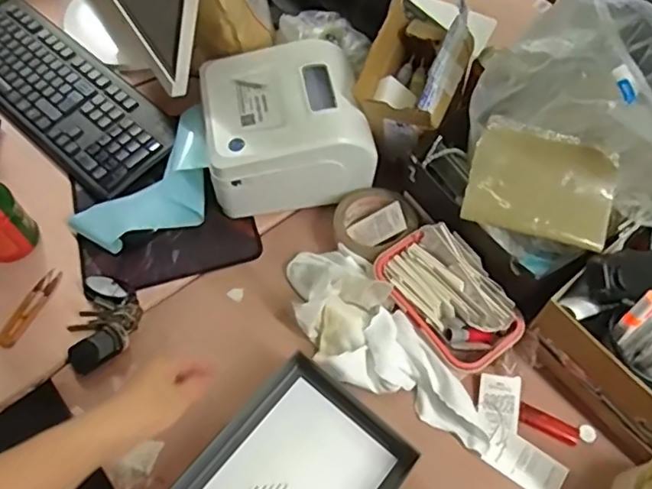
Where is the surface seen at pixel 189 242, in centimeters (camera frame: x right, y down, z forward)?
(-17.2, -0.2, 72.9)

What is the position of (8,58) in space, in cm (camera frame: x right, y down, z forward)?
(-47.4, -27.8, 86.7)

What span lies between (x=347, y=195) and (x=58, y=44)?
1.683 feet

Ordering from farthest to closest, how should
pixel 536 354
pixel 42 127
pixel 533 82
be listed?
1. pixel 42 127
2. pixel 536 354
3. pixel 533 82

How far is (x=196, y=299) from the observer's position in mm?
702

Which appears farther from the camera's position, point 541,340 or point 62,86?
point 62,86

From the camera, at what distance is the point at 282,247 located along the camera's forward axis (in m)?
0.73

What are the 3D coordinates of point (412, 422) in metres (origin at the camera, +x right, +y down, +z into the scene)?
(0.092, 0.189, 0.618)

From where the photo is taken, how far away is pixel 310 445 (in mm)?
599

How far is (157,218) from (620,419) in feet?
1.83

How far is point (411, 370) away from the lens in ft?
2.04

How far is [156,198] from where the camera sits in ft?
2.32

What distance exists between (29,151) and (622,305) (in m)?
0.76

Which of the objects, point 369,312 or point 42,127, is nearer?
point 369,312

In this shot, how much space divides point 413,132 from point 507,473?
38.8cm

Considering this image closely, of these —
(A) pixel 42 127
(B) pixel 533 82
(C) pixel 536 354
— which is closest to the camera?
(B) pixel 533 82

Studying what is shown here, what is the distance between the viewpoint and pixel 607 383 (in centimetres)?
58.9

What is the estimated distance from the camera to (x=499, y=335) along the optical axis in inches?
24.87

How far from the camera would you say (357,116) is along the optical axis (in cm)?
68.0

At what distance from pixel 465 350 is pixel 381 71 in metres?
0.34

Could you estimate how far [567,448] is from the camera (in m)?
0.61

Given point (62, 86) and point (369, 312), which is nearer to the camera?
point (369, 312)

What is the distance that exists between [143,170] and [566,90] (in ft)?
1.69
